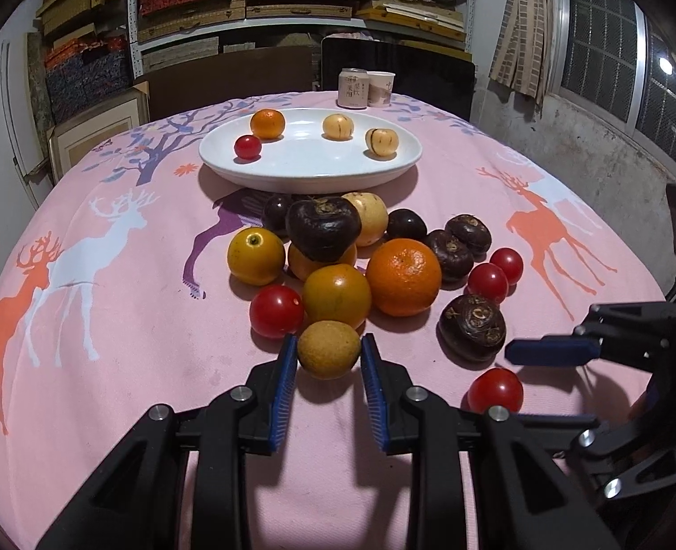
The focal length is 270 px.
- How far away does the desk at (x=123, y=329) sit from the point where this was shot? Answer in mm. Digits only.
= 135
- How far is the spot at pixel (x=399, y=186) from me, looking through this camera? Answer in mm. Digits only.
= 275
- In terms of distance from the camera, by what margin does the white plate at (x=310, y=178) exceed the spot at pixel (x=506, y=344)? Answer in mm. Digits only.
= 49
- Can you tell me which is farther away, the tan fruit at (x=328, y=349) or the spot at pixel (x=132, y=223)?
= spot at pixel (x=132, y=223)
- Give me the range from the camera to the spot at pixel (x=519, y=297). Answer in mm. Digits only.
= 178
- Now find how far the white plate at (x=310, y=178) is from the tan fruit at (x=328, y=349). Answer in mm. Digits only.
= 139
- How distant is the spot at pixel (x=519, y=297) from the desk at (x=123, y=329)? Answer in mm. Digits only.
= 284
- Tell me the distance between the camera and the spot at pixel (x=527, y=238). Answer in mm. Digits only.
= 228
